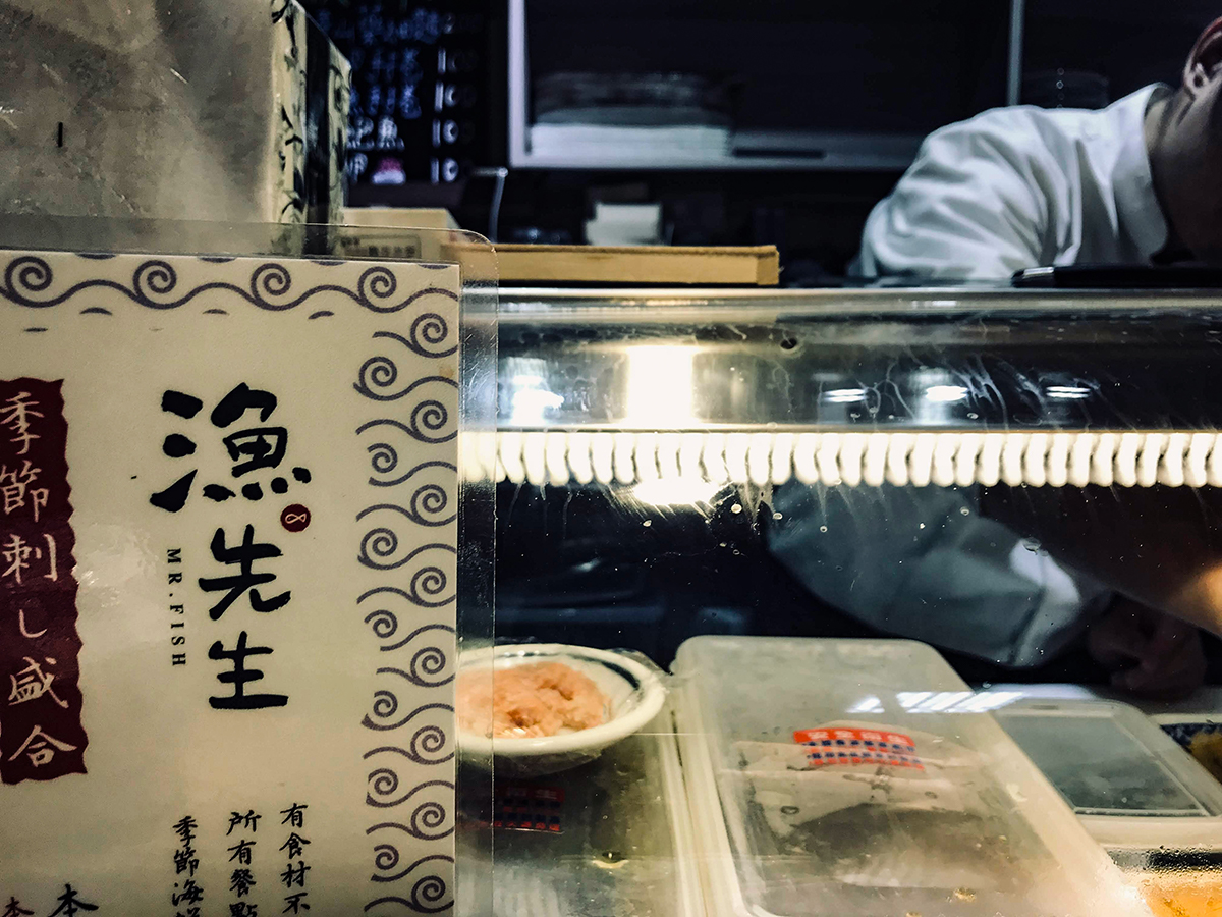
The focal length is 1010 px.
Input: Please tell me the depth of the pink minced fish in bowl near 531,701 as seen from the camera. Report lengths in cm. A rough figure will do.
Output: 60 centimeters
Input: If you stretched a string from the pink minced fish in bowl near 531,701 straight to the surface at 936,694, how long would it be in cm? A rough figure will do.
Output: 26 centimeters
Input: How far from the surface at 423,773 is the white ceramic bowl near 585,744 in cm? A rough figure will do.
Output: 17 centimeters
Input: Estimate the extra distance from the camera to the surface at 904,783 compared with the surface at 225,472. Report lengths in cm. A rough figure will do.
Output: 19 centimeters
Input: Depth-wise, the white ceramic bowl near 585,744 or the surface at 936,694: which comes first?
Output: the white ceramic bowl near 585,744
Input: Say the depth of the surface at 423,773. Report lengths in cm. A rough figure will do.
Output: 41 centimeters
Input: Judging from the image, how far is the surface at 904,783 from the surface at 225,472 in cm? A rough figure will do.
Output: 41 centimeters
